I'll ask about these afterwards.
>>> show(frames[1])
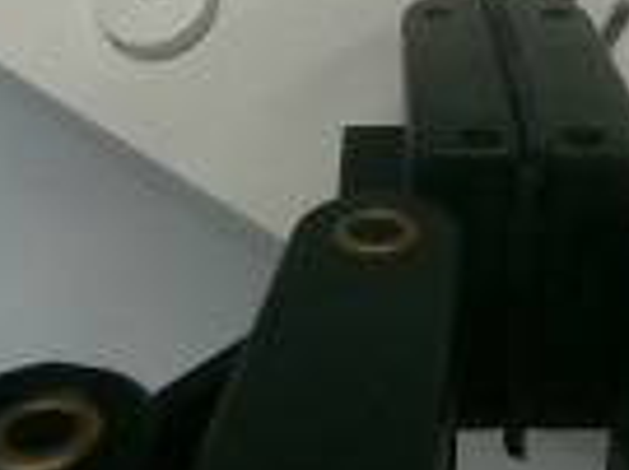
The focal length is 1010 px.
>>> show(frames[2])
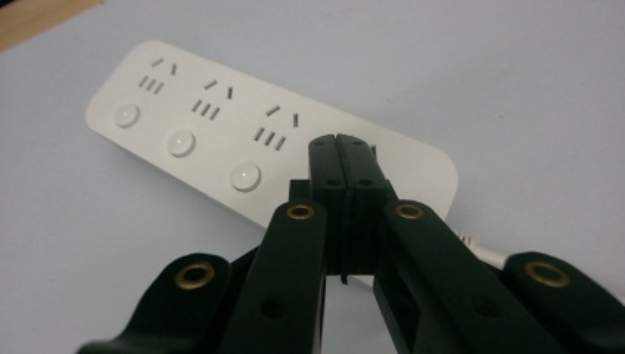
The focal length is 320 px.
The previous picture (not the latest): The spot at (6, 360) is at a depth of 148 millimeters.
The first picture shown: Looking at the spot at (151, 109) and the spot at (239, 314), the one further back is the spot at (239, 314).
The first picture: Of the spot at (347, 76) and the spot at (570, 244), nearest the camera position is the spot at (570, 244).
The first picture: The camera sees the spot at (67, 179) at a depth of 152 millimeters.
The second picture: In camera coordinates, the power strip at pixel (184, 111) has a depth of 173 millimeters.
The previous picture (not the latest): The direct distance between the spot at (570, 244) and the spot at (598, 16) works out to 38 millimeters.
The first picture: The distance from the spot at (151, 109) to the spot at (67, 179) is 39 millimeters.
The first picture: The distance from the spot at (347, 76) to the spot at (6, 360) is 68 millimeters.
